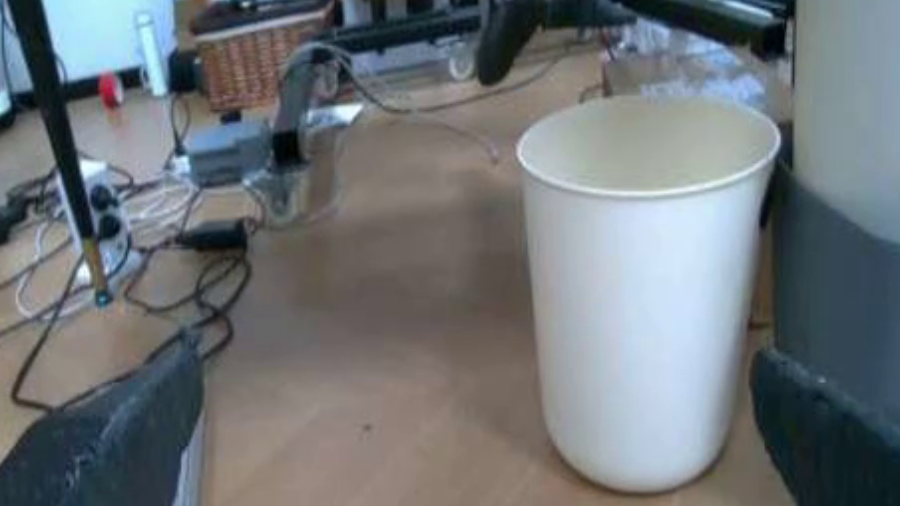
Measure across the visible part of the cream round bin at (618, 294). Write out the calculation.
Physical size ≈ 18.7 cm
Edge pixels: (532, 294), (749, 294)
Apparent size = 749 - 532 = 217 px
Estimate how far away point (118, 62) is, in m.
2.515
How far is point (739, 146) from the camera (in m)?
0.600
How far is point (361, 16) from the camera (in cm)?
201.8
